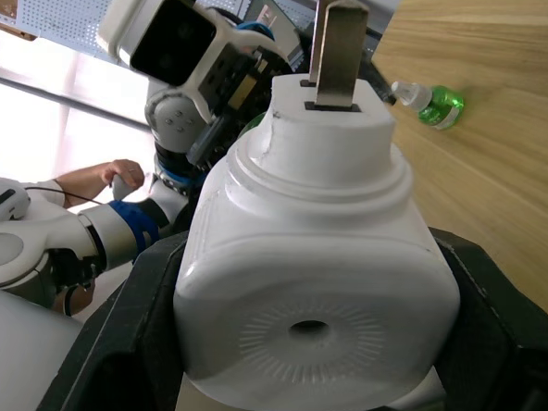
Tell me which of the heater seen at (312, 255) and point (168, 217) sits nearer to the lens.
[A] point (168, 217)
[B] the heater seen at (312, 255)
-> B
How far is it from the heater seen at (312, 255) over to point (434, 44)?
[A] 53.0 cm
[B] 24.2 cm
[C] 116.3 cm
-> A
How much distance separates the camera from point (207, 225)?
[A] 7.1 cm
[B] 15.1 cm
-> A
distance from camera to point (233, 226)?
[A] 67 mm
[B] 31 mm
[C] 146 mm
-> A
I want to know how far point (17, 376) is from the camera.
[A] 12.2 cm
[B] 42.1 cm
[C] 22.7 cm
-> C
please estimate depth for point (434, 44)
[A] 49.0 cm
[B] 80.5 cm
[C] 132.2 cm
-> A
